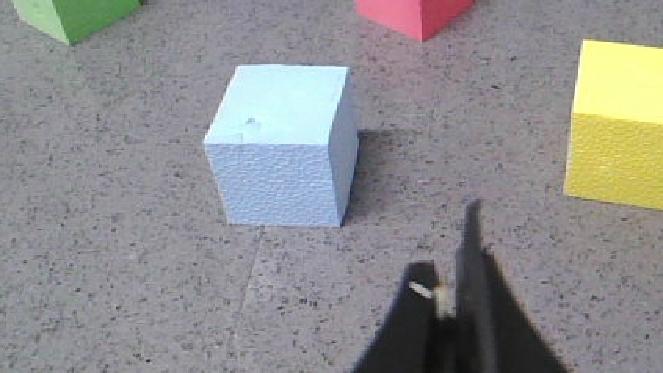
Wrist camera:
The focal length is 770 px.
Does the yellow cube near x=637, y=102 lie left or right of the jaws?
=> Right, no doubt.
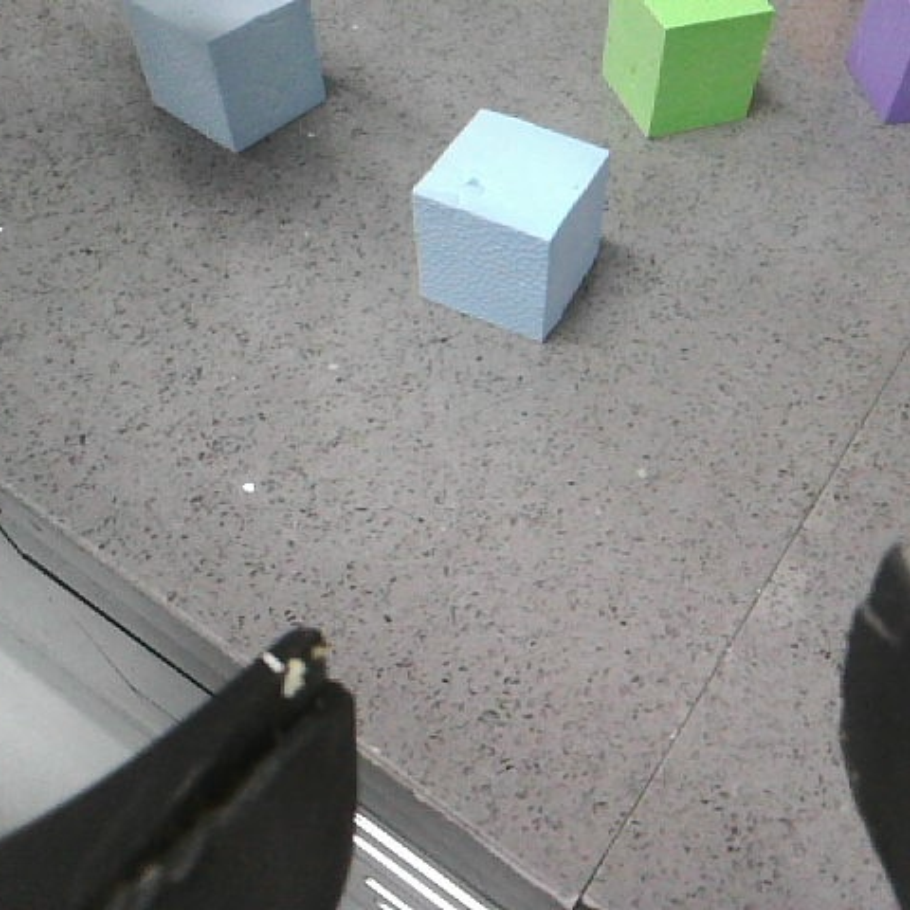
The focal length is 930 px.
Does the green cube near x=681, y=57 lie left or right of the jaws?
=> Right, no doubt.
